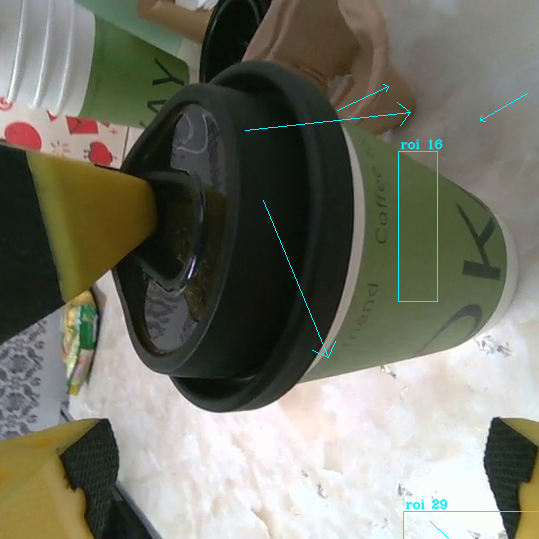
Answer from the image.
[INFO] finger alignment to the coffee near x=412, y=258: 1.0 in to the right / 1.2 in up
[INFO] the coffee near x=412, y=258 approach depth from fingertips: 1.0 in
